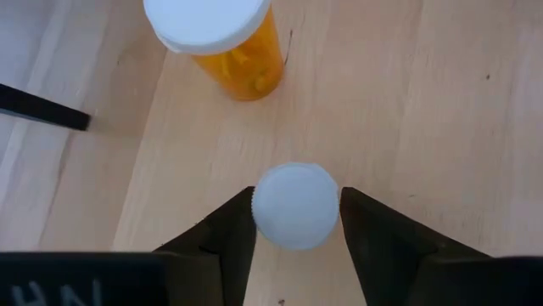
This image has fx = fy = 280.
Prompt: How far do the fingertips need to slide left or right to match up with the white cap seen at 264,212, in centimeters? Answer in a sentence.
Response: To be in line with the white cap seen at 264,212, the fingertips should slide 1.3cm to the left.

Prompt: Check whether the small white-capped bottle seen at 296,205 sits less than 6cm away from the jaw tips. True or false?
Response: True.

